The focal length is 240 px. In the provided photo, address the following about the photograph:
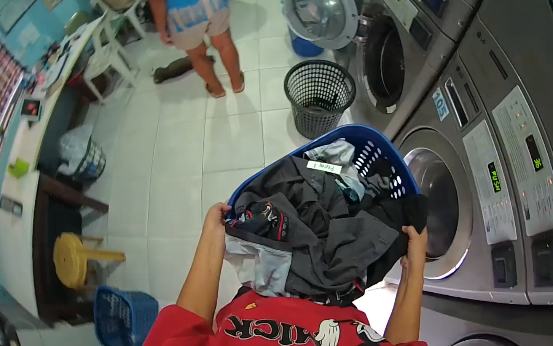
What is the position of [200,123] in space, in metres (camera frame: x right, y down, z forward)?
(-0.549, -0.354, 1.601)

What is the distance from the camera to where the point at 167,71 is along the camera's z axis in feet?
5.643

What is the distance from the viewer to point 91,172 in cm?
148.3

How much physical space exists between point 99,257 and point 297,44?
2296 mm

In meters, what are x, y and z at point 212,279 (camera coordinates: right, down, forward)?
(-0.119, 0.198, 0.392)

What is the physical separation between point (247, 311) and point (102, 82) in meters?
2.611

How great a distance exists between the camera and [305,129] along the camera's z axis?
1.354 meters

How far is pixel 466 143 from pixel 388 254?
1.133ft

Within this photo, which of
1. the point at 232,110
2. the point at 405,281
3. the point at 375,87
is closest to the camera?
the point at 405,281

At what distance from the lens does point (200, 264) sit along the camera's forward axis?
1.321 ft

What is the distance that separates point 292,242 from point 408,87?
685 mm

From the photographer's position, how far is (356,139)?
58.5 centimetres

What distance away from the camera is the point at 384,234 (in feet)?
1.282

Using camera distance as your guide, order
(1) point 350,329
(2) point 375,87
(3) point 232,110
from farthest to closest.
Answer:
(3) point 232,110
(2) point 375,87
(1) point 350,329

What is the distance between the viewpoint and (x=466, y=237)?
0.471m

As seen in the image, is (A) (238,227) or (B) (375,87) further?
(B) (375,87)

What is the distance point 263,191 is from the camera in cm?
56.1

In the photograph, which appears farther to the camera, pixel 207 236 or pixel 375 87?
pixel 375 87

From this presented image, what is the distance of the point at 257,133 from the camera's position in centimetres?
151.1

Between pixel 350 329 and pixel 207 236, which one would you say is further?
pixel 207 236

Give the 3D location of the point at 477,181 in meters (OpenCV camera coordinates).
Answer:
(0.481, 0.029, 0.408)

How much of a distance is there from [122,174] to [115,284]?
2.715 ft

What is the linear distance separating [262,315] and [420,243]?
0.335 m
